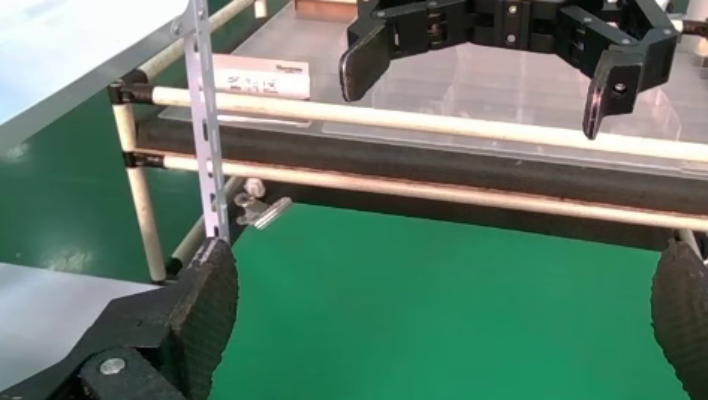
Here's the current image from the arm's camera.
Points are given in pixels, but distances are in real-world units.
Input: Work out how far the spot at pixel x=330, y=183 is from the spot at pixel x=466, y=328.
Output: approximately 41.8 cm
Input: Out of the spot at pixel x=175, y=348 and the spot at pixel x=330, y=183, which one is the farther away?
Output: the spot at pixel x=330, y=183
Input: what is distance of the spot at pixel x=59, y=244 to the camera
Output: approximately 218.5 cm
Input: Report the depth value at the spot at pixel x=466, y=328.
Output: approximately 68.5 cm
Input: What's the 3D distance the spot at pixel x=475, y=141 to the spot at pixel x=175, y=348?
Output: approximately 95.3 cm
